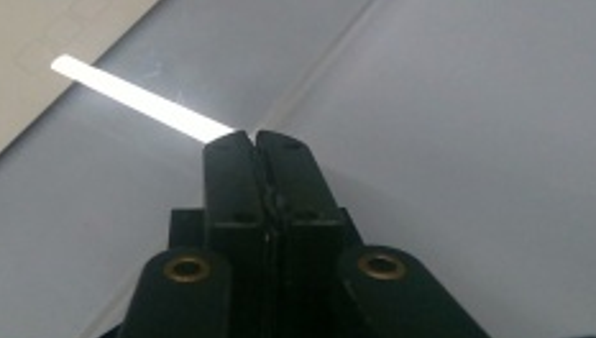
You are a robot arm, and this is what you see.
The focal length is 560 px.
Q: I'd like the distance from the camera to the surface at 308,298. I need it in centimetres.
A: 8.2 cm
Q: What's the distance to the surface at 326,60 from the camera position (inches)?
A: 5.8 in
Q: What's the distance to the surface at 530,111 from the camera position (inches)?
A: 5.5 in
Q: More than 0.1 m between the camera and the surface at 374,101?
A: yep
